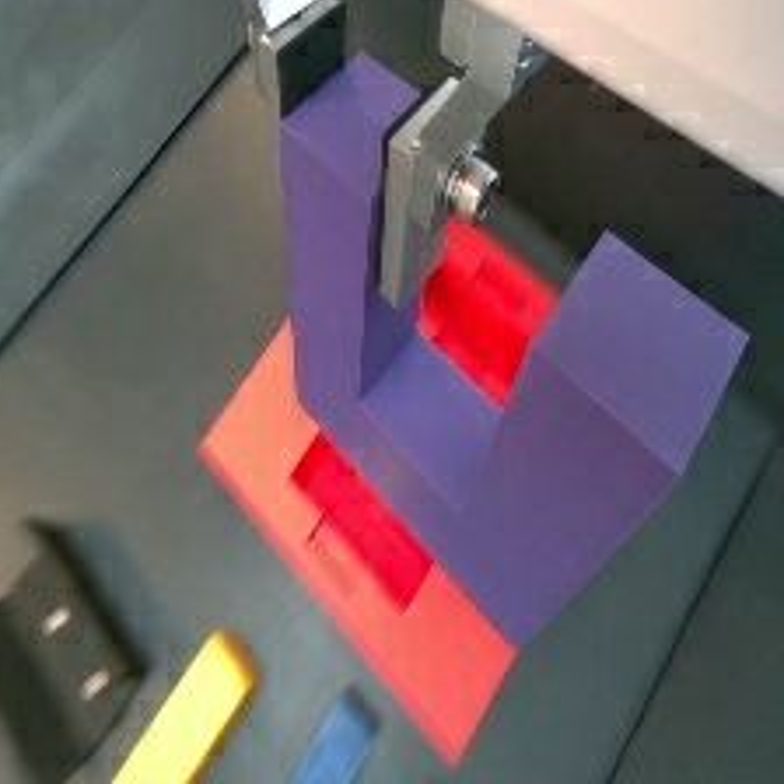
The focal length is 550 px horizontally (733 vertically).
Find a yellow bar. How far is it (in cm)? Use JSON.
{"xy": [215, 687], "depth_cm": 37.1}
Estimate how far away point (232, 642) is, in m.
0.403
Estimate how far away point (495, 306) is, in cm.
41.1
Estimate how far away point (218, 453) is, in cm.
39.9
